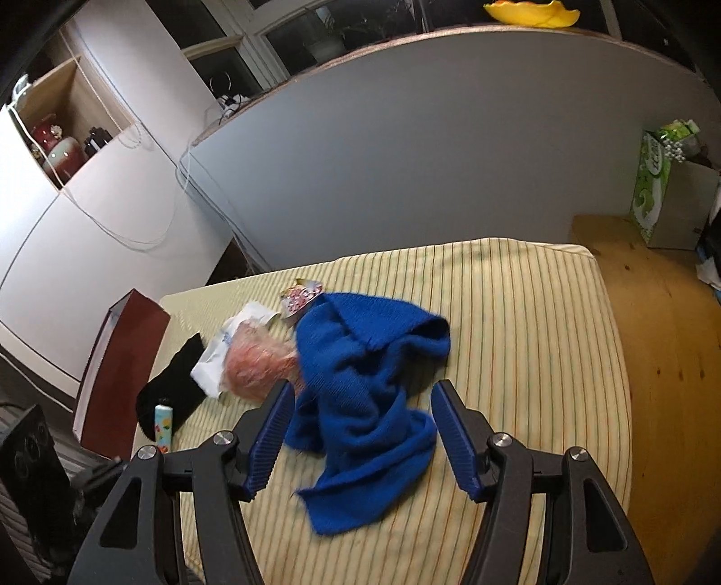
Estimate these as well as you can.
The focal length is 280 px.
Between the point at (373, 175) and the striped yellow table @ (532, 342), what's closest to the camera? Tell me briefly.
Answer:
Looks like the striped yellow table @ (532, 342).
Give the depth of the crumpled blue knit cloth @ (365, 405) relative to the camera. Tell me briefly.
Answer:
Depth: 16.7 cm.
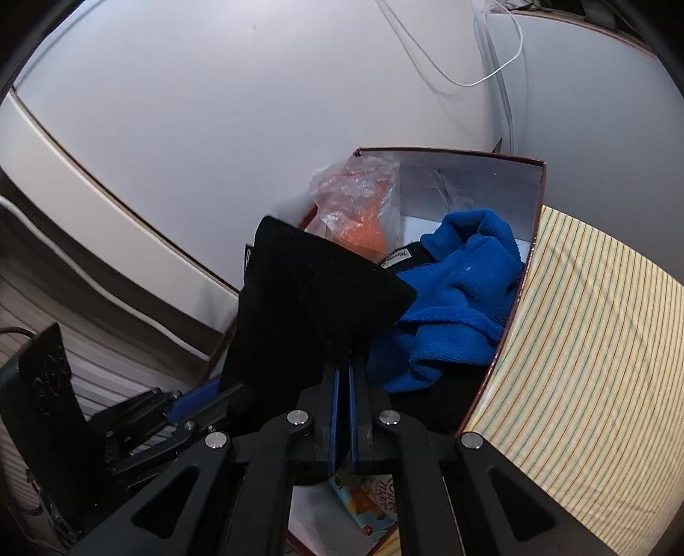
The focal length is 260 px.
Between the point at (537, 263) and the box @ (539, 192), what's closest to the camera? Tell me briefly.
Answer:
Looks like the box @ (539, 192).
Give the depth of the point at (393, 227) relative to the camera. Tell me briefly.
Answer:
Depth: 25.7 cm.
